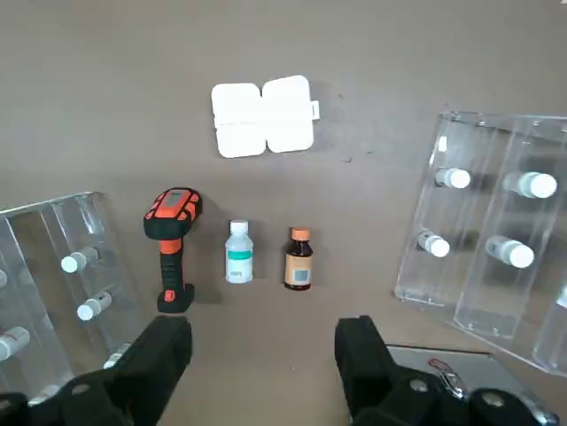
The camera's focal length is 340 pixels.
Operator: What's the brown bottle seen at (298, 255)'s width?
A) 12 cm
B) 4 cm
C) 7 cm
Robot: B) 4 cm
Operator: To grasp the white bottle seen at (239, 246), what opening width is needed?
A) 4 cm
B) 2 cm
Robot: A) 4 cm
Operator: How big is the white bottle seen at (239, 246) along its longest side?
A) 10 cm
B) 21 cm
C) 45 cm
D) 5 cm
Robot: A) 10 cm
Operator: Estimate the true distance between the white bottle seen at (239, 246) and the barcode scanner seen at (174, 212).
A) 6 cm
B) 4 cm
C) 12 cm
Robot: C) 12 cm
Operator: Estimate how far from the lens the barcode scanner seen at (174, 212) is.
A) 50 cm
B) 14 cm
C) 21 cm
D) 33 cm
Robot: A) 50 cm
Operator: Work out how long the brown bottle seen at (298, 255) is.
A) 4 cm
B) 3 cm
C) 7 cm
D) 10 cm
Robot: D) 10 cm
